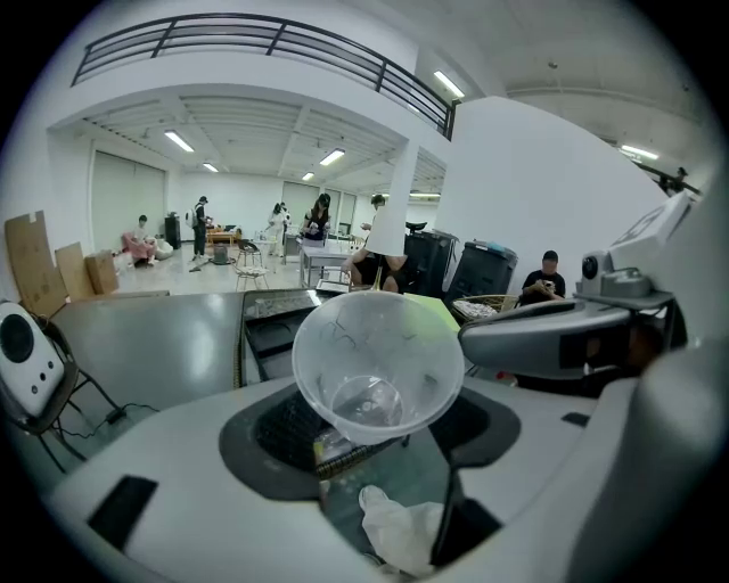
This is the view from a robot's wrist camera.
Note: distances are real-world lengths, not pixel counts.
How far is the spot at (412, 286) to the spot at (501, 157)?

approximately 8.1 feet

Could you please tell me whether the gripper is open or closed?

The gripper is open, with its jaws apart.

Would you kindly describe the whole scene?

A clear plastic cup is in front of the camera, near the gripper. Behind it is a large white room with several people, tables and chairs, and cardboard leaning on the left. A balcony with a dark railing runs above, and ceiling lights are on.

What's the depth of the spot at (328, 132) in this frame?

approximately 7.9 feet

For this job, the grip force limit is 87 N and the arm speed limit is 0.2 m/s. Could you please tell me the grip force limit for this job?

87 N

From where this photo was taken, how far away is the spot at (522, 237)?

approximately 5.8 feet

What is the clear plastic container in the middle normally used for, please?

Holding drinks

I'd like to know the distance between the spot at (522, 237) and the spot located at (275, 331).

approximately 9.2 feet

